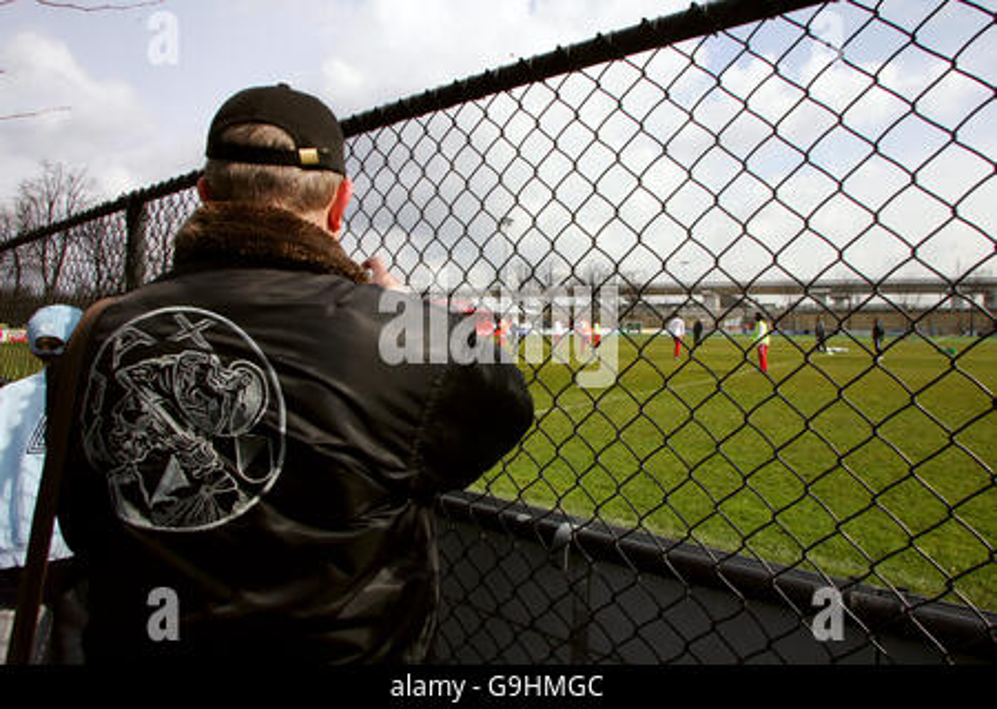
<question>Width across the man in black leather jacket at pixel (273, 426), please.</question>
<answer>58.6cm</answer>
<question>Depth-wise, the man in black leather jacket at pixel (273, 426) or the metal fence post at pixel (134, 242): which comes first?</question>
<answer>The man in black leather jacket</answer>
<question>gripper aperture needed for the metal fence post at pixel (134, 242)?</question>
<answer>6.2cm</answer>
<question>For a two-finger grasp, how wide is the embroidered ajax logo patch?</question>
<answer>26.7cm</answer>
